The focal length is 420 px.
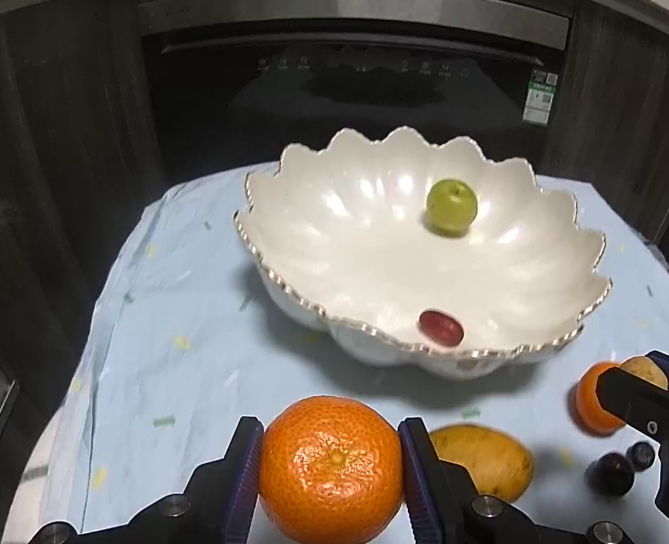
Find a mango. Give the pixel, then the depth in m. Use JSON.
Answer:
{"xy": [483, 461], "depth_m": 0.183}

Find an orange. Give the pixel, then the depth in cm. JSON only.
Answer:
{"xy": [332, 472], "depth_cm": 9.1}

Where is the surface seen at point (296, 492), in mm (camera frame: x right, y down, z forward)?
(-9, 52, 89)

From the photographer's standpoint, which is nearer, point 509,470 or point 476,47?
point 509,470

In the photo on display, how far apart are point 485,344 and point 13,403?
440 millimetres

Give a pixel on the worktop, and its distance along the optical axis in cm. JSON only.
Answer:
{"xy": [173, 349], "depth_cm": 26.9}

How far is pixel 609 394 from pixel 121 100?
2.103ft

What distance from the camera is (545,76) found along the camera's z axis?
1.607 ft

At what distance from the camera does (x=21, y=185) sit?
333 millimetres

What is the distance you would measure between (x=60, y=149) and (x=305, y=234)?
320 millimetres

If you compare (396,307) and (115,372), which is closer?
(115,372)

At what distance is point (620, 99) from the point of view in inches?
19.32

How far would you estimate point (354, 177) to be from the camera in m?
0.39

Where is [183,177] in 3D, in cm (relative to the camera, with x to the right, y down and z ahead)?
(-23.7, -15.5, 62.0)

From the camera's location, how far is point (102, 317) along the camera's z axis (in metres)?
0.28

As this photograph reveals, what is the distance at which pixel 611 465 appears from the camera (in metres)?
0.18

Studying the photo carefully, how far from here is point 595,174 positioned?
58.2 cm

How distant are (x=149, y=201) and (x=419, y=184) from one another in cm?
45.1

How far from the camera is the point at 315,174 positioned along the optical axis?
1.224ft

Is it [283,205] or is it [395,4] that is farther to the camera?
[395,4]
